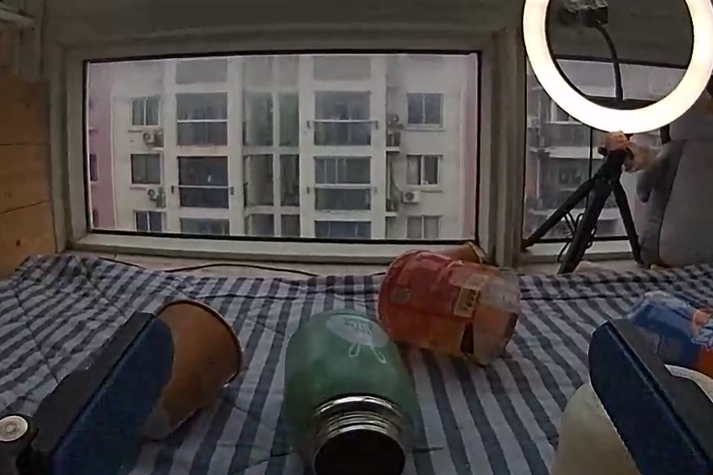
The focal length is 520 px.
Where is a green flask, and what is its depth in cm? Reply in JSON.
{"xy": [351, 401], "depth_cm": 24.6}
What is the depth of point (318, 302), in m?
0.553
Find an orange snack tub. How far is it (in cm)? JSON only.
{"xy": [452, 304], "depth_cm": 39.7}
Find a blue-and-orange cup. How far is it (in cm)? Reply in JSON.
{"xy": [709, 342], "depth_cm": 29.5}
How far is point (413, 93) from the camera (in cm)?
78.4
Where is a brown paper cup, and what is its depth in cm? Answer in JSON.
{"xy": [199, 363], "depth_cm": 30.7}
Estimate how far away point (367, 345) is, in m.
0.291
